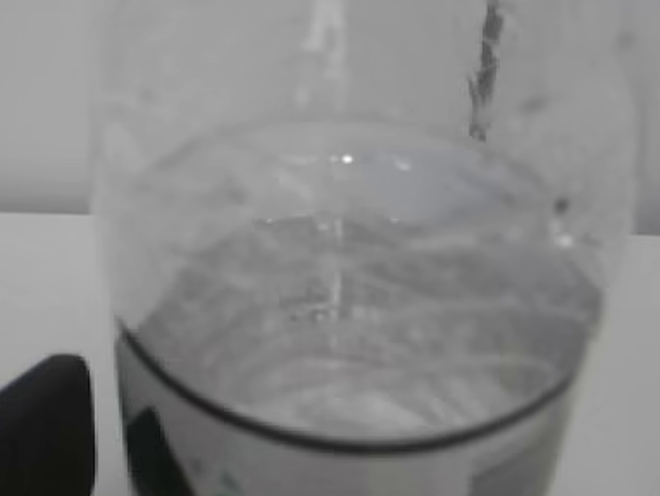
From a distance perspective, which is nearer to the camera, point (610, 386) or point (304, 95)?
point (610, 386)

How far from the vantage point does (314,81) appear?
1.082 feet

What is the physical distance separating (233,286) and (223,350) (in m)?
0.03

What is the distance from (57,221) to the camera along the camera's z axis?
1.088 ft

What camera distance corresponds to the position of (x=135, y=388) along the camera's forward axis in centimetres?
9.6

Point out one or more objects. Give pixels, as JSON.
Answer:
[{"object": "bottle", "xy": [354, 310]}]

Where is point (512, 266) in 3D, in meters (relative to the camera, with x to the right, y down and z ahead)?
(0.070, 0.007, 0.321)

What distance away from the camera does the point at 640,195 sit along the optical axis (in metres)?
0.37

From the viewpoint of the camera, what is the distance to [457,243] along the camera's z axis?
0.33m

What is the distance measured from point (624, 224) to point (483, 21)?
12.1 cm

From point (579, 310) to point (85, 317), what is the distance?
0.554ft

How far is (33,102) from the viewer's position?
334 mm

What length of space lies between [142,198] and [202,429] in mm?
270

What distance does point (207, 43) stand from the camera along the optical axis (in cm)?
32.1

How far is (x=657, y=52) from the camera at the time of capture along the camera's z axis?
327 millimetres

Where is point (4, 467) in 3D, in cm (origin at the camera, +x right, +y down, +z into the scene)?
(-3.5, 2.4, 9.9)

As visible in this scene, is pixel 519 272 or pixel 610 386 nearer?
pixel 610 386
